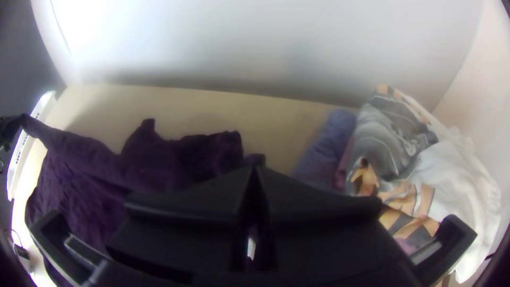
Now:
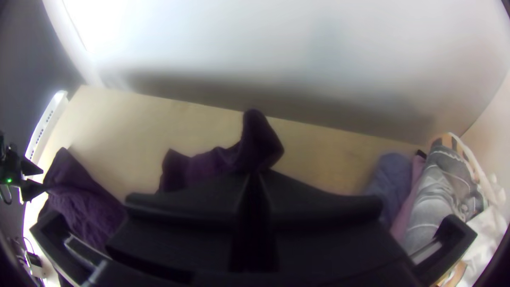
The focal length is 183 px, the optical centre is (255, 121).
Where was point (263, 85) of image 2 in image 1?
[231, 77]
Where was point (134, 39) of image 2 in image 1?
[117, 42]
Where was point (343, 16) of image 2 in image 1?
[295, 12]
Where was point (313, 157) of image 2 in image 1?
[268, 119]
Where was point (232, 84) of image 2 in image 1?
[204, 79]
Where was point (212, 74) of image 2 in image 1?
[187, 70]
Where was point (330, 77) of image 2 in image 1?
[288, 65]
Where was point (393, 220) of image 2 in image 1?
[342, 157]
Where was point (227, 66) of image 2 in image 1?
[199, 62]
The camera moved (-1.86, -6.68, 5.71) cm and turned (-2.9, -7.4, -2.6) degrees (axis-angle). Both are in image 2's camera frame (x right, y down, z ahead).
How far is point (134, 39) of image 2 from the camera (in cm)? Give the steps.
Match in image 1: (117, 42)
Lens distortion: too large to triangulate
Depth by eye ≈ 49.7 cm
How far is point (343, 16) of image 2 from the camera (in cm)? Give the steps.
Match in image 1: (295, 12)
Lens distortion: too large to triangulate
Depth by eye ≈ 27.6 cm
